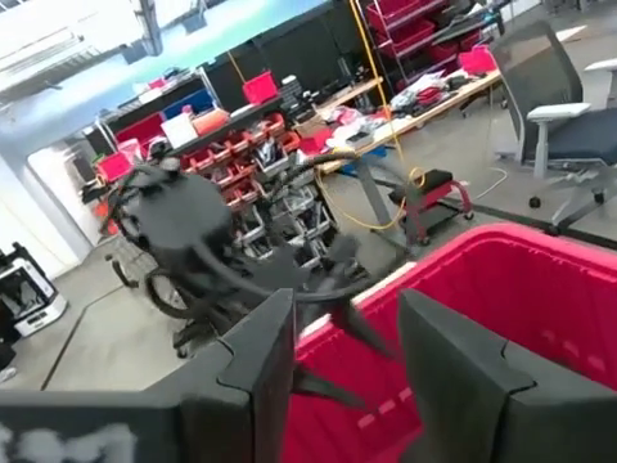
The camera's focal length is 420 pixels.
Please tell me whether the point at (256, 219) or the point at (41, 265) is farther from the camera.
The point at (41, 265) is further away.

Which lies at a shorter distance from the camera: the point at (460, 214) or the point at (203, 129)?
The point at (203, 129), by the look of it.

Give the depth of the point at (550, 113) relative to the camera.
It's 1.77 m away.

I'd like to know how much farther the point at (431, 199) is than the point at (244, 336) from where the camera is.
By about 2.43 m.

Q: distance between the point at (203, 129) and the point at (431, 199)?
roughly 1.37 m

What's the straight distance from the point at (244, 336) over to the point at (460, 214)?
The distance is about 2.79 m.

